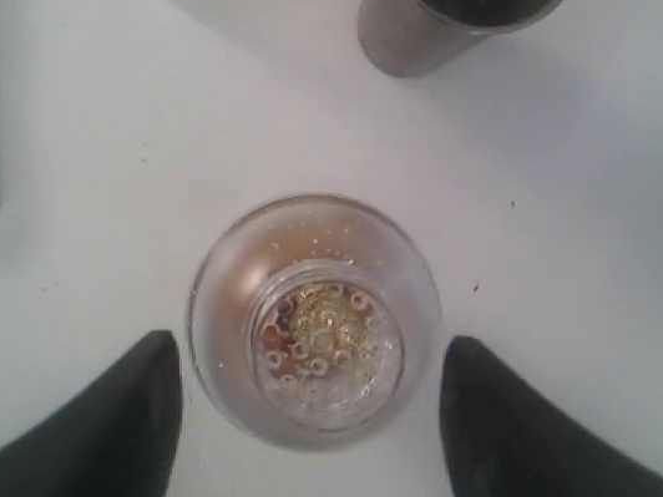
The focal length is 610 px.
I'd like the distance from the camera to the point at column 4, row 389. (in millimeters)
339mm
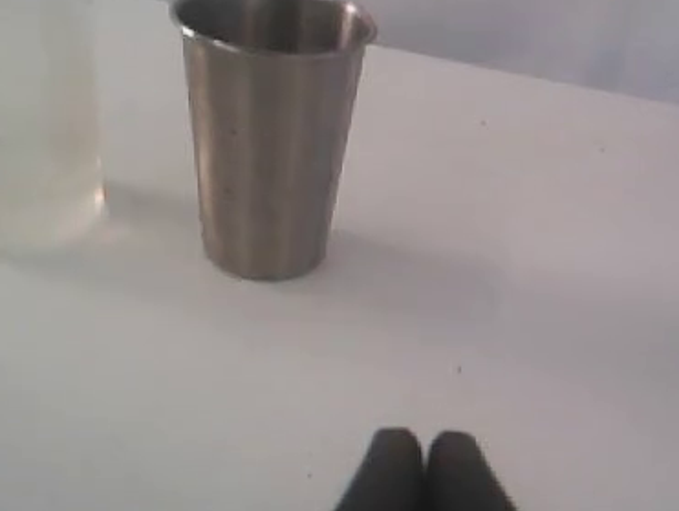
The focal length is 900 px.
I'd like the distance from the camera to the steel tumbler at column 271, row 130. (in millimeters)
392mm
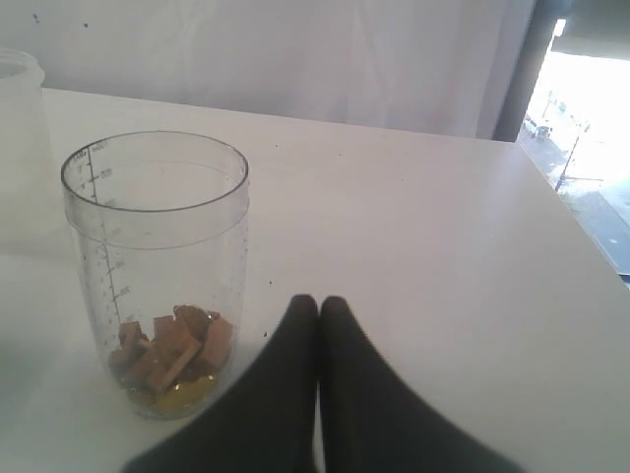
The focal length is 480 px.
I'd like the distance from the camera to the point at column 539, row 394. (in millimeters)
320mm
